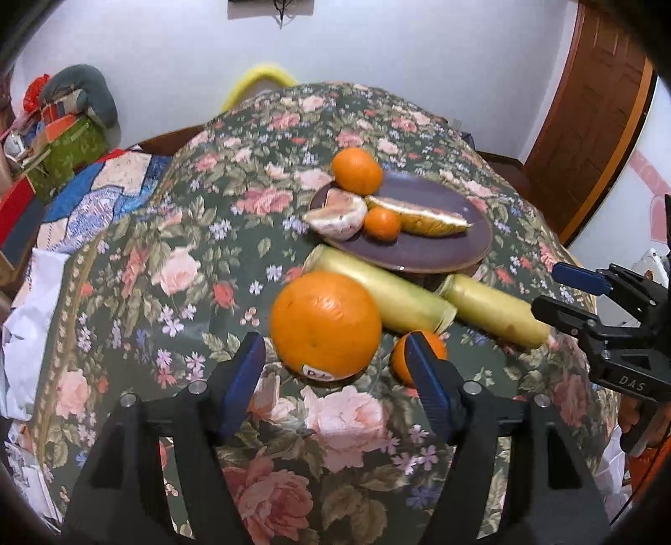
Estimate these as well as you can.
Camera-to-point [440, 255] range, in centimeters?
22.7 cm
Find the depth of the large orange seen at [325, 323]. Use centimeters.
13.0 cm
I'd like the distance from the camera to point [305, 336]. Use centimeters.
13.0 cm
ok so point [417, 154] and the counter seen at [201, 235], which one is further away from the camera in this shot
Point [417, 154]
